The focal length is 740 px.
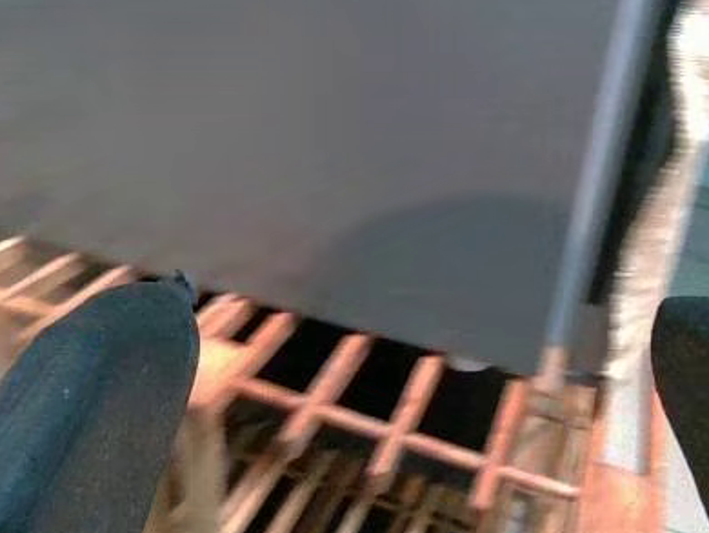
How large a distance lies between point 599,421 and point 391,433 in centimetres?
10.6

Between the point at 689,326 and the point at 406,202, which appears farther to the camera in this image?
the point at 406,202

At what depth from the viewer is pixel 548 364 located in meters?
0.415

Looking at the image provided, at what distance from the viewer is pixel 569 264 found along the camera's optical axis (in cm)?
37.1

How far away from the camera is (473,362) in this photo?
43.6 centimetres

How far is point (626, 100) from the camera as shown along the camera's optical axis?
328mm

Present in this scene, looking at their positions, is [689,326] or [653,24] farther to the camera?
[653,24]

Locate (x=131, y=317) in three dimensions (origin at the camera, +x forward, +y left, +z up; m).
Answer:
(0.084, 0.025, -0.006)

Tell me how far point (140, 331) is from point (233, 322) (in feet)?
1.184

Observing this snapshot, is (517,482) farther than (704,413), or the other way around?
(517,482)

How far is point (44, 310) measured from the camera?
17.79 inches

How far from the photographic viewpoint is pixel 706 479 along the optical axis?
88mm

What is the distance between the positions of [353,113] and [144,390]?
0.314 metres

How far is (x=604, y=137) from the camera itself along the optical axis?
331 mm

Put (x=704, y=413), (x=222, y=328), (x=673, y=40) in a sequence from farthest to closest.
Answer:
1. (x=222, y=328)
2. (x=673, y=40)
3. (x=704, y=413)

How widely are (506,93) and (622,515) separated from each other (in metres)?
0.201

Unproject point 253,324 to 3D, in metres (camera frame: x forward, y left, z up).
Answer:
(0.463, 0.061, -0.036)

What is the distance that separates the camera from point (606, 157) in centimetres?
33.9

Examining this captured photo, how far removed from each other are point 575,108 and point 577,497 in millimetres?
180

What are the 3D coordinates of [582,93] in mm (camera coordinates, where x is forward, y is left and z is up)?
(333, -104, 78)

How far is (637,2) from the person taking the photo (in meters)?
0.308

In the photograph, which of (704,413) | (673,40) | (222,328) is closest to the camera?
(704,413)
